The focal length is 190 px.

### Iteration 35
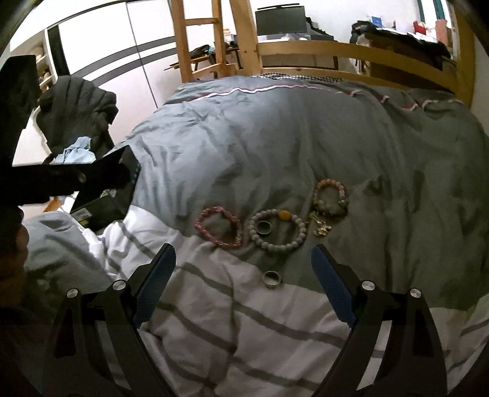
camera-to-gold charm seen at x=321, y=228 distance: 21.8 cm
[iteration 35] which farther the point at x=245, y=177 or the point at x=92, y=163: the point at x=92, y=163

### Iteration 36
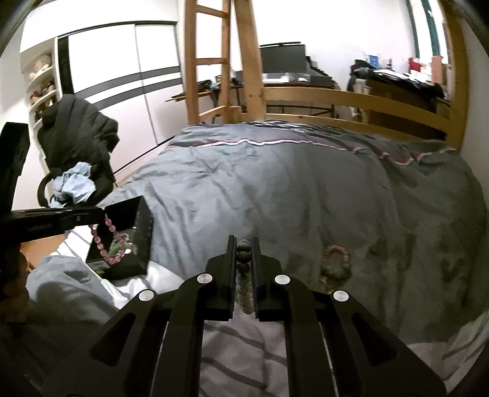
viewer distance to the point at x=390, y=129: 65.1 cm
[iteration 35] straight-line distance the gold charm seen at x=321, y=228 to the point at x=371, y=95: 40.8 cm
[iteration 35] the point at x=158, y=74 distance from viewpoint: 192.9 cm
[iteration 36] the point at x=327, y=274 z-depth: 26.5 cm
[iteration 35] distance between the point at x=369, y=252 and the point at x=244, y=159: 24.1 cm
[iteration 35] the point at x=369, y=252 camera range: 17.5 cm
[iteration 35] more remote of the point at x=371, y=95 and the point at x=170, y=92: the point at x=170, y=92
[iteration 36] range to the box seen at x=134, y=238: 29.6 cm
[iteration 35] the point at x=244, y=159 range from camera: 32.3 cm
